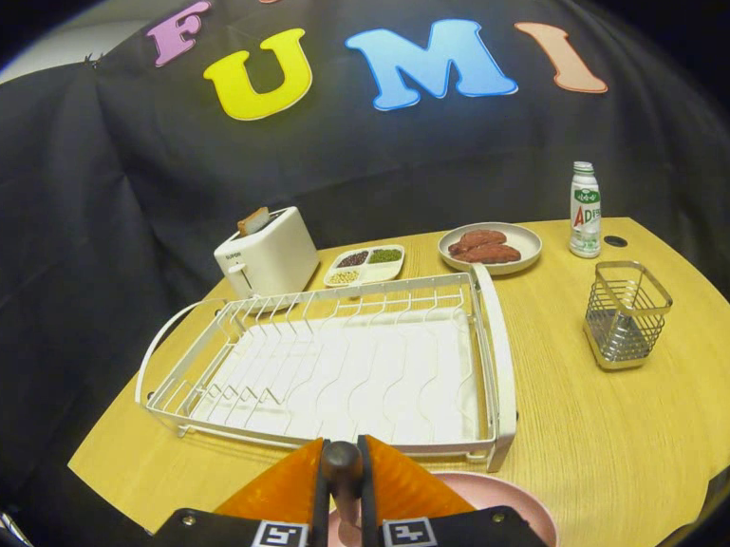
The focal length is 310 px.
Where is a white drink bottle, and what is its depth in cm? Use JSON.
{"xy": [584, 190], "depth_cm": 36.2}
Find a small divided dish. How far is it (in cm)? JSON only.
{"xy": [372, 261], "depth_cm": 62.3}
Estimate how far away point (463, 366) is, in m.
0.324
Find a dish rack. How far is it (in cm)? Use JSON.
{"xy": [364, 359], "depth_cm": 38.1}
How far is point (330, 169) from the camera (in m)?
0.654
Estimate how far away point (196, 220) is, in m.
0.802
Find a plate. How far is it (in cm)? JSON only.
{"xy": [524, 240], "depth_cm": 53.2}
